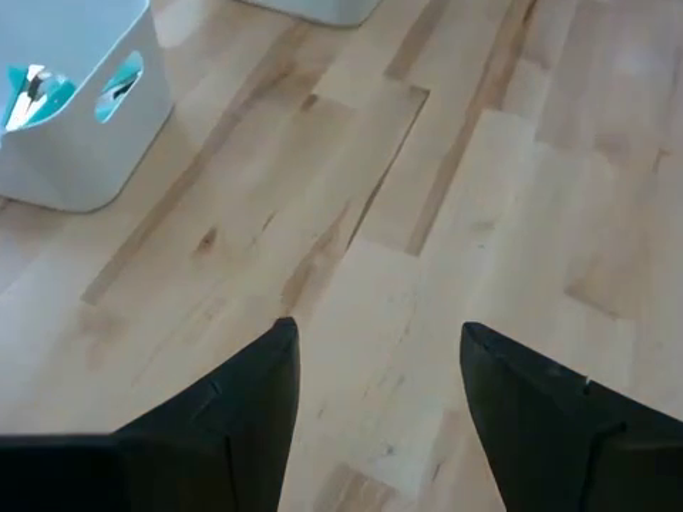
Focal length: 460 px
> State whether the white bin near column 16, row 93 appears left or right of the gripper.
left
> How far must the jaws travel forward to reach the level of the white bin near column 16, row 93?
259mm
